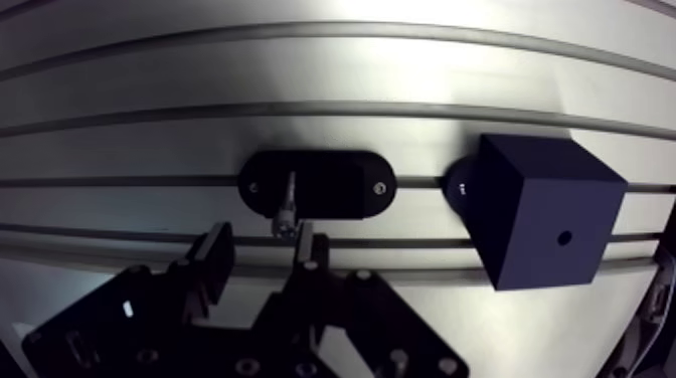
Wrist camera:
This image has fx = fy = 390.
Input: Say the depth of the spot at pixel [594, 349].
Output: 12.8 in
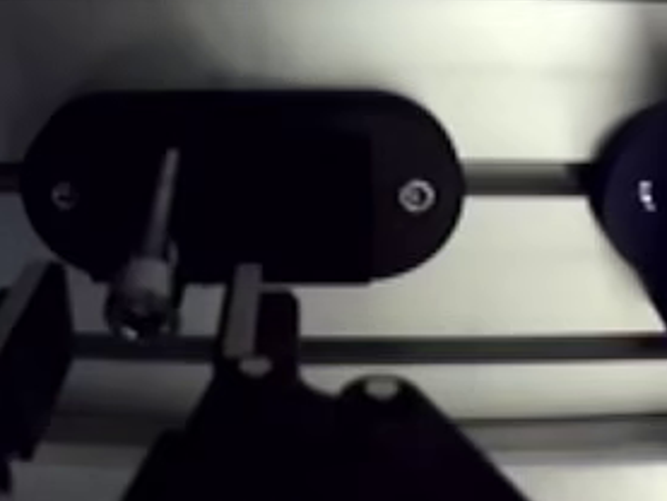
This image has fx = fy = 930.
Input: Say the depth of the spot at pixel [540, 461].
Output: 9.9 in
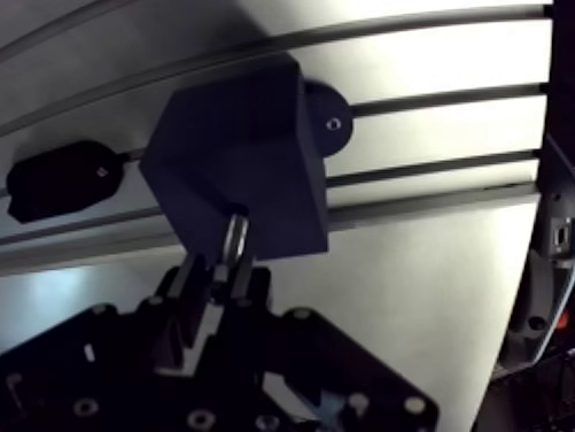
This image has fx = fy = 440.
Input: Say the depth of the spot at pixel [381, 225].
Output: 11.4 in
